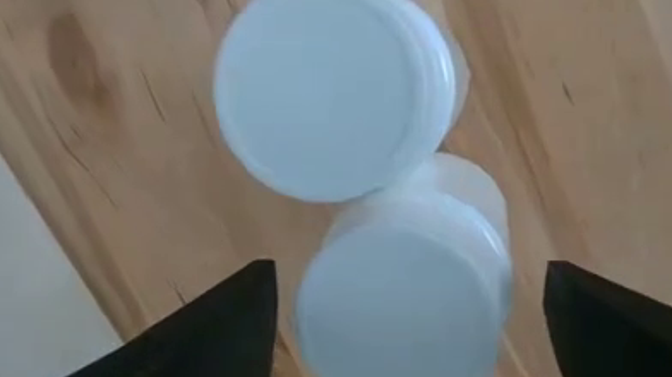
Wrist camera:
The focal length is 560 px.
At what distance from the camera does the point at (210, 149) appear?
That's 17 centimetres.
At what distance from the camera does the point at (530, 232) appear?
That's 15 centimetres.
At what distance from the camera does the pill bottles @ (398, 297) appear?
That's 9 centimetres.
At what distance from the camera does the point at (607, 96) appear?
That's 14 centimetres.
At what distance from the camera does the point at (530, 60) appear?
That's 14 centimetres.
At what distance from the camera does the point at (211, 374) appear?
That's 7 centimetres.
